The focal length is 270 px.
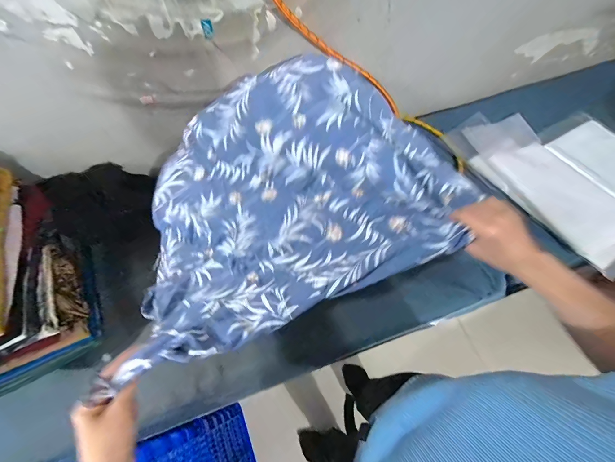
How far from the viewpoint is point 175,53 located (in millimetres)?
532

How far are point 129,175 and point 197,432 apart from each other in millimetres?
753

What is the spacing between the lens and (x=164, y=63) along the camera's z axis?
53.9cm

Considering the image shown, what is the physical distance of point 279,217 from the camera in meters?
0.50

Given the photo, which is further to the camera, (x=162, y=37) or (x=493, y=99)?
(x=493, y=99)

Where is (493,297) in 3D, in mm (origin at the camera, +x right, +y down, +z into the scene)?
(397, 143, 585)

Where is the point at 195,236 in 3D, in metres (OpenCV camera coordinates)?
(-0.220, 0.010, 0.538)

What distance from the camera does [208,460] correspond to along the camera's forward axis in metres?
0.78

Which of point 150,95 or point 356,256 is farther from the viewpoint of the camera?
point 150,95

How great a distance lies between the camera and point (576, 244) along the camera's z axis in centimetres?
83.4

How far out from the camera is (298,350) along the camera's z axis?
23.93 inches

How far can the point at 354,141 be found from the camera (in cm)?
50.2

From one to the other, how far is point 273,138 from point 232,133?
0.09m

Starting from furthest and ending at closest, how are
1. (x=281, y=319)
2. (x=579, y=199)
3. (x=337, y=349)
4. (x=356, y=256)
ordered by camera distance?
(x=579, y=199), (x=337, y=349), (x=356, y=256), (x=281, y=319)

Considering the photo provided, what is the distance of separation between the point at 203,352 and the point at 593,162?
121.7 cm

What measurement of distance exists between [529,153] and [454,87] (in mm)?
600

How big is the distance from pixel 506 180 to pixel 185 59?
84.2 cm

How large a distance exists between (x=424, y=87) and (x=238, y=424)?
176.7 cm

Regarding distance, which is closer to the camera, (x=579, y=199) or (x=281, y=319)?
(x=281, y=319)

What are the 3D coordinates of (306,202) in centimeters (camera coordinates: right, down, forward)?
(-0.2, -5.1, 50.2)

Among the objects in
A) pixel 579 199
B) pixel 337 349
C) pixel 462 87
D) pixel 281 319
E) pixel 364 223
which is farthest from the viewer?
pixel 462 87

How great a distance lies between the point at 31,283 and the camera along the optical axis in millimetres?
500

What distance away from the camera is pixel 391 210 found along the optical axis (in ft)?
1.54
